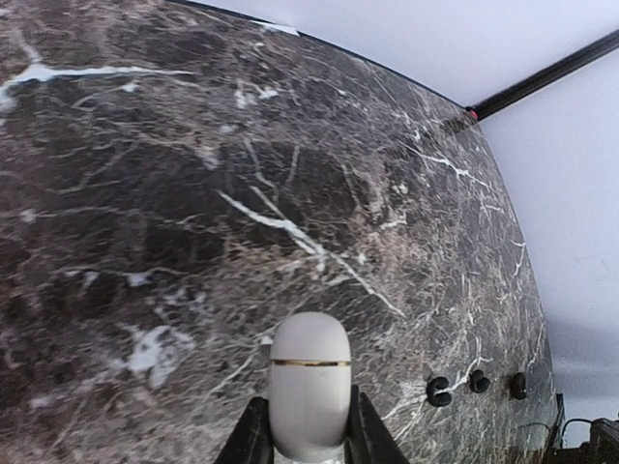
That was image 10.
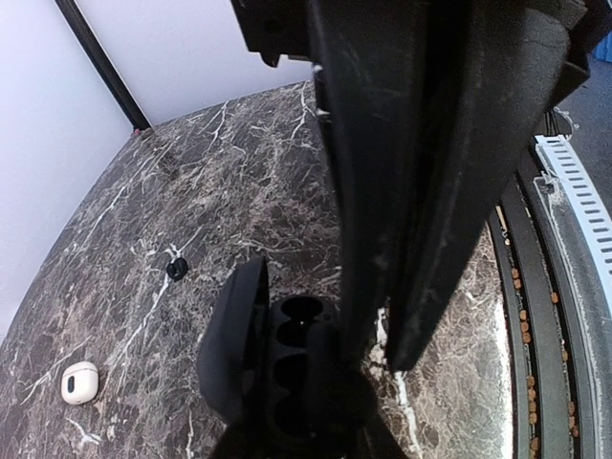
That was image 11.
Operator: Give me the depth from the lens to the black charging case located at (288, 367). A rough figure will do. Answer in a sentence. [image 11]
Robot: The camera depth at the black charging case located at (288, 367) is 9 centimetres.
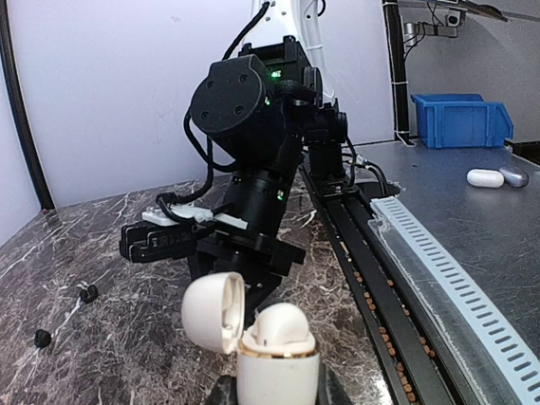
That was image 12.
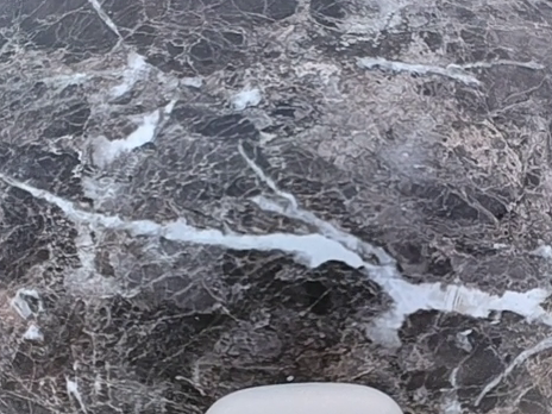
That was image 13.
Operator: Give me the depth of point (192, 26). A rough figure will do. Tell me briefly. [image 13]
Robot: In camera coordinates, point (192, 26) has a depth of 14 centimetres.
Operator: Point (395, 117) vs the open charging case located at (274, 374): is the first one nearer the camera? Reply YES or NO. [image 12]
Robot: NO
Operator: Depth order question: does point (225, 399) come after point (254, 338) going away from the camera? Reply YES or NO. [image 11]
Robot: NO
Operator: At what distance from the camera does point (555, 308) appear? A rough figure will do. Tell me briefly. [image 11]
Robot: The camera sees point (555, 308) at a depth of 19 centimetres.
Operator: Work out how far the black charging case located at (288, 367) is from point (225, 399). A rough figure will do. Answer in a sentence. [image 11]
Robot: A string stretched from the black charging case located at (288, 367) to point (225, 399) would measure 3 centimetres.
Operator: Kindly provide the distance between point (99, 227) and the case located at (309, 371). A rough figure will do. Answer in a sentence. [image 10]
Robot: A straight line from point (99, 227) to the case located at (309, 371) would be 12 centimetres long.
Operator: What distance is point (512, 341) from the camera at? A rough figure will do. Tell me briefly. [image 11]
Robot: The z-distance from the camera to point (512, 341) is 19 centimetres.
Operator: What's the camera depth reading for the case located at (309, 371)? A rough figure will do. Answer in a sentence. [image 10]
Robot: Along the camera's viewing axis, the case located at (309, 371) is 8 centimetres out.
